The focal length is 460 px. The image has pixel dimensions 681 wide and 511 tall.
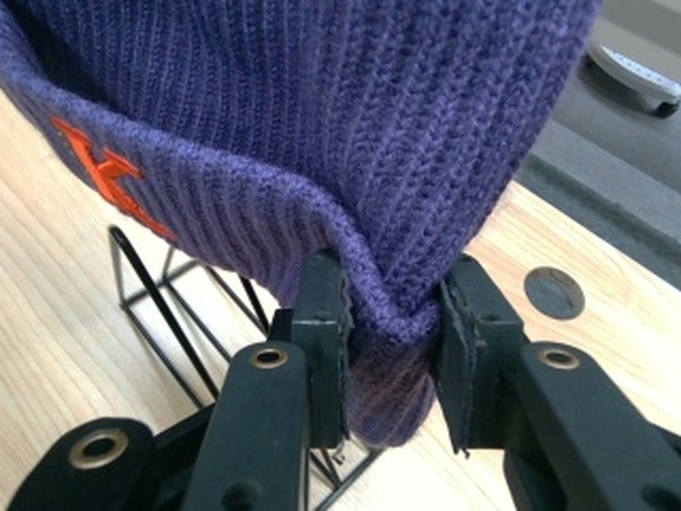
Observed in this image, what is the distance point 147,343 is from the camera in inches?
12.27

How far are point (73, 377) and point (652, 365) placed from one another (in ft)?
1.324

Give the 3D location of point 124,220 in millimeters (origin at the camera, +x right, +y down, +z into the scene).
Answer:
(-171, -28, 369)

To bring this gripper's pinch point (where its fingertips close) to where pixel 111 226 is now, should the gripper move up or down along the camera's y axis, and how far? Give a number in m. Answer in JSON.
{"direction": "up", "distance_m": 0.029}

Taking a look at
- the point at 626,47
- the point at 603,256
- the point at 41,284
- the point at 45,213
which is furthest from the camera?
the point at 626,47

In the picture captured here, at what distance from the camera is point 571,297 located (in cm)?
36.9

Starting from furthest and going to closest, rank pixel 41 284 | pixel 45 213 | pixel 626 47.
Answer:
1. pixel 626 47
2. pixel 45 213
3. pixel 41 284

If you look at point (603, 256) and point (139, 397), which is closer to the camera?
point (139, 397)

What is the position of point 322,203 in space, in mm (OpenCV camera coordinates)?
(-3, -10, 86)

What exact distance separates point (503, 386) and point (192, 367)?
0.270 metres

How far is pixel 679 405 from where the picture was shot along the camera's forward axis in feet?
1.054

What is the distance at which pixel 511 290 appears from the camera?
1.195 feet

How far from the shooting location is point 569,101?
1538mm

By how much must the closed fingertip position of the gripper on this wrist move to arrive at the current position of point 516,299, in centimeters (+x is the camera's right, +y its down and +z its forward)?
(12.7, 2.8, 24.8)

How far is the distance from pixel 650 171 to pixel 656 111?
33.5 cm

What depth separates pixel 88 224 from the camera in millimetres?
363

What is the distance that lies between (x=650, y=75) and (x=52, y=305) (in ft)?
5.860

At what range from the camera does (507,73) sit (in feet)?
0.211

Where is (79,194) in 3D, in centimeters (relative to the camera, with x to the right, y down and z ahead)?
(-21.3, -5.0, 37.9)

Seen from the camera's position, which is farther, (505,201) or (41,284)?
(505,201)

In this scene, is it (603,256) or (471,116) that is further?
(603,256)

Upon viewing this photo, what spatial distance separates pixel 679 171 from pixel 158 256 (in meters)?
1.584

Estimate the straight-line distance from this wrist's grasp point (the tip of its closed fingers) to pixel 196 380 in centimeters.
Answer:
22.7

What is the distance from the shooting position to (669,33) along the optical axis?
1.043 m

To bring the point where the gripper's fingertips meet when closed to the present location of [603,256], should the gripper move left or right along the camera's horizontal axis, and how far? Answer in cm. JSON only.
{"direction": "right", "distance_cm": 21.7}

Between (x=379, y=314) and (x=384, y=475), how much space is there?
0.234 meters

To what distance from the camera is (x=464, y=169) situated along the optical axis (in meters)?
0.072
